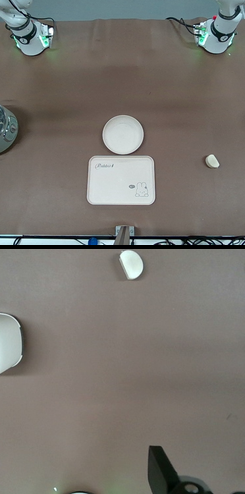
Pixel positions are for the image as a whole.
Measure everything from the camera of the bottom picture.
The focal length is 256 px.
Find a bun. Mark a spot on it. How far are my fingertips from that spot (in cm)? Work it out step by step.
Where the fingertips would meet: at (73, 461), depth ≈ 16.4 cm
Bun: at (130, 265), depth ≈ 57.0 cm
Forward = object depth − fingertip depth = 57.0 − 16.4 = 40.6 cm
Right of the fingertips ≈ 10.4 cm
Down from the fingertips ≈ -28.5 cm
Total distance = √(forward² + right² + down²) = √(40.6² + 10.4² + (-28.5)²) = 50.7 cm
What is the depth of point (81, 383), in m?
0.662
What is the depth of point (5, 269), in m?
0.611
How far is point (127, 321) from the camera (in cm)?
62.2
